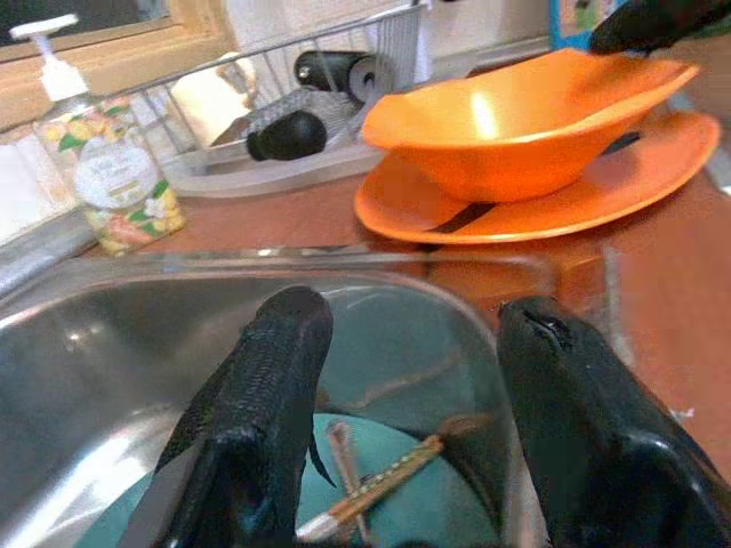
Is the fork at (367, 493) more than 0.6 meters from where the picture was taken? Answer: nope
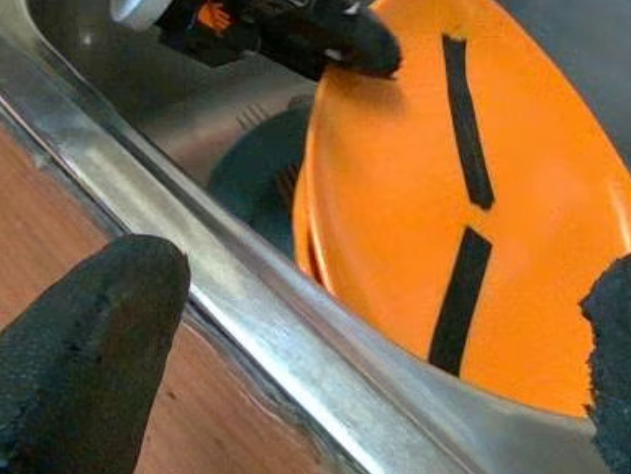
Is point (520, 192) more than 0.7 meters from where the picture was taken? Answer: nope
